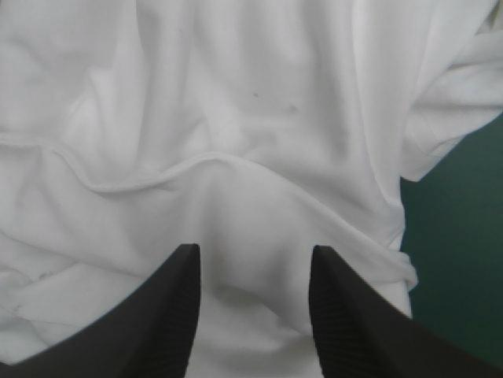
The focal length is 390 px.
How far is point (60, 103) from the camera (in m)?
0.186
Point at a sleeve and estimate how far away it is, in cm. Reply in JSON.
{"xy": [464, 98], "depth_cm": 15.1}
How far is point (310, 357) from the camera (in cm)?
18.3
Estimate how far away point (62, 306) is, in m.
0.199
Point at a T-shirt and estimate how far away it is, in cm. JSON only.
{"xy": [252, 130], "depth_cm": 16.9}
